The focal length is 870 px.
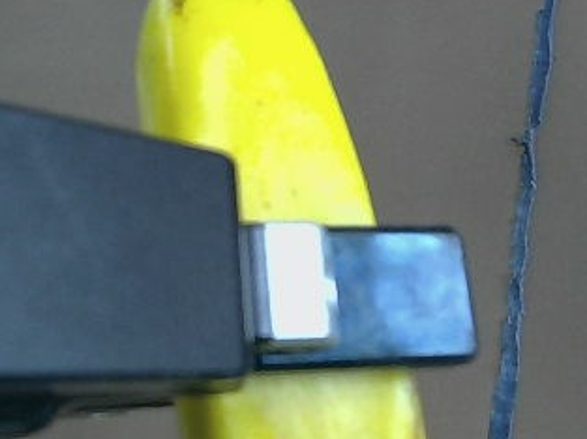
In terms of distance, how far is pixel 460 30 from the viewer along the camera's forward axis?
0.417m

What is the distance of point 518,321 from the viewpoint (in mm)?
389

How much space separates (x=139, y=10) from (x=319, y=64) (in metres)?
0.373

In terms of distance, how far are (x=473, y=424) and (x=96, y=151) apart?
0.330 metres

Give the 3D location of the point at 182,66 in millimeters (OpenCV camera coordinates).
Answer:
(-18, -25, 140)

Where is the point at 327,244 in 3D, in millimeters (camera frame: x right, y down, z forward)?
(5, 4, 124)

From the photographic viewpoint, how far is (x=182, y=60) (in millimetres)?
140

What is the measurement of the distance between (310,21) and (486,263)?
15.5 cm

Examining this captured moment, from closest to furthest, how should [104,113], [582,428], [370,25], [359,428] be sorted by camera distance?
[359,428] < [582,428] < [370,25] < [104,113]

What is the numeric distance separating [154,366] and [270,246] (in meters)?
0.029

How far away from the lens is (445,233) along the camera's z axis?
5.29 inches

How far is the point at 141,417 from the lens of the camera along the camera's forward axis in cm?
45.7

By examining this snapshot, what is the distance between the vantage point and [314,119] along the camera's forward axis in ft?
0.473

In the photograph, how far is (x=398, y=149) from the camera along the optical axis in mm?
421

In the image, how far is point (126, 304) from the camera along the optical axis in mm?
91

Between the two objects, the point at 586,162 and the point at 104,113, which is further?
the point at 104,113

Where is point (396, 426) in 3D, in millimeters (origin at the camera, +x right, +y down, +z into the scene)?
(15, 31, 133)

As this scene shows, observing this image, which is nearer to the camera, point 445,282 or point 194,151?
point 194,151

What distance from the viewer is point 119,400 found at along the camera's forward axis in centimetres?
11.4

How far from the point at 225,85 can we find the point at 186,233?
46 millimetres

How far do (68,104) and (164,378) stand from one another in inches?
17.30

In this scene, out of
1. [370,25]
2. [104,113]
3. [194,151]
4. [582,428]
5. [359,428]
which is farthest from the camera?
[104,113]

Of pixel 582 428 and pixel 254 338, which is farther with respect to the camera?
pixel 582 428
